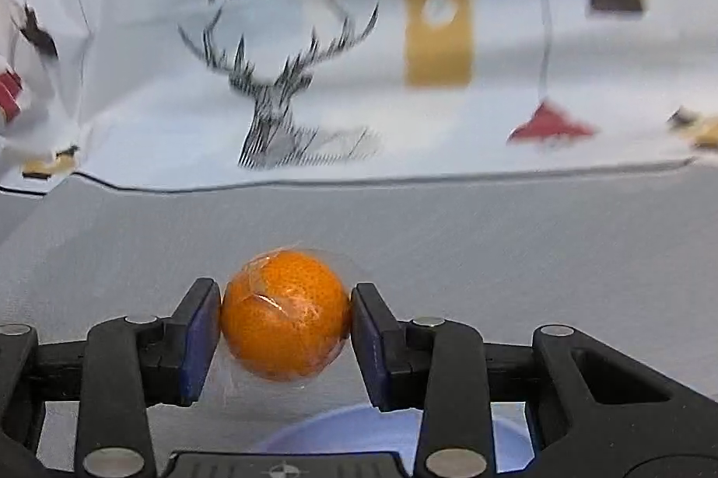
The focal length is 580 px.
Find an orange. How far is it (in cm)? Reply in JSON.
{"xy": [285, 305], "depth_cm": 13.3}
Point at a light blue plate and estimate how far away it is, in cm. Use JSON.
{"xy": [359, 427], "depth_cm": 27.5}
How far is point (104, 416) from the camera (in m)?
0.07
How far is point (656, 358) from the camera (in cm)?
28.2
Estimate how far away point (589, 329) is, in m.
0.31
